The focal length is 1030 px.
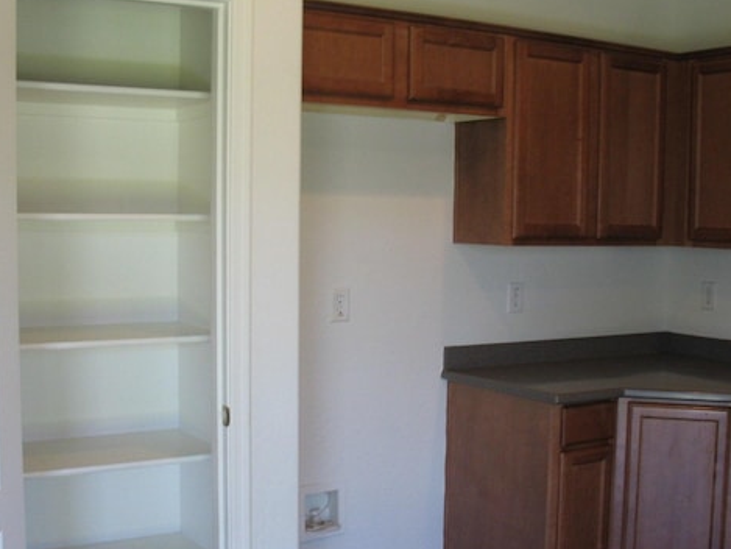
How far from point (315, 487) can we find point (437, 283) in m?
0.84

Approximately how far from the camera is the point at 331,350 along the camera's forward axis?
3.45 m

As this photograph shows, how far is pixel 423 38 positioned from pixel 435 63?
3.4 inches

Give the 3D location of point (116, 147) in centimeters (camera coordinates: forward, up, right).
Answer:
(304, 37, -73)

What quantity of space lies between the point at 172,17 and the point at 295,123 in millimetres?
680

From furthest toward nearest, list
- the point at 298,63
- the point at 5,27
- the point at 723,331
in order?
the point at 723,331 → the point at 298,63 → the point at 5,27

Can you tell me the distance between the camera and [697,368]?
3770mm

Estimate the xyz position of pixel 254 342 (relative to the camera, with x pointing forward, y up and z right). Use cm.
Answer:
(268, -18, -29)

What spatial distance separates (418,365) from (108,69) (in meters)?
1.45

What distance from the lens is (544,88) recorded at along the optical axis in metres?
3.42

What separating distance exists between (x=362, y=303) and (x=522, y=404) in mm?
640

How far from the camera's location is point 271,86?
2.65 metres

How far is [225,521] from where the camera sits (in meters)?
2.72

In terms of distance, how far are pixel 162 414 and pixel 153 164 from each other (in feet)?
2.49

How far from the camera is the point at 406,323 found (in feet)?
11.8

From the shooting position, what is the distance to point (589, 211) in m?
3.57

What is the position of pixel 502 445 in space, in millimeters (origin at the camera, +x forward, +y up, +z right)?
(3436, -574, 462)

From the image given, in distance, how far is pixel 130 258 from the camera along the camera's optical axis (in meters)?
3.07

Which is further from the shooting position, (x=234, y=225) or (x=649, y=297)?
(x=649, y=297)

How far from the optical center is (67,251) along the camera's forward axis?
2.98 meters

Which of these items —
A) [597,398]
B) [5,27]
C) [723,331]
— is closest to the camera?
[5,27]

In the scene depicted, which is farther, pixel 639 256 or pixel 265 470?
pixel 639 256
